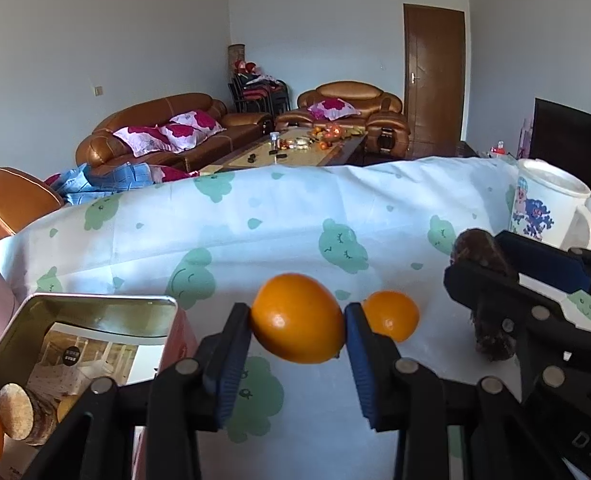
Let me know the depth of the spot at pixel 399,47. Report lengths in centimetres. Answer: Approx. 319.0 cm
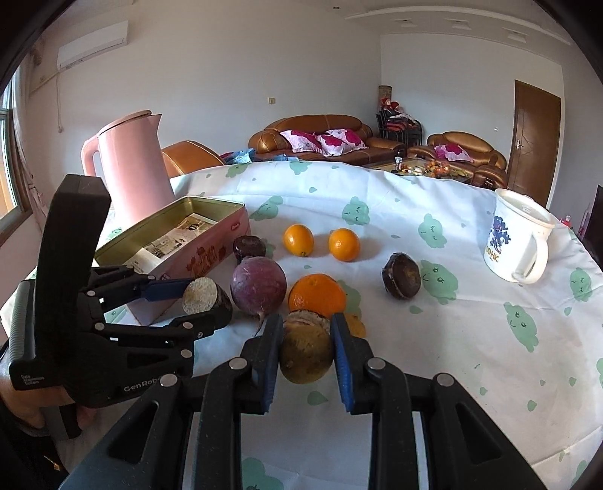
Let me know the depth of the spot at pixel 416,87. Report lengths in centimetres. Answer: Approx. 292.7 cm
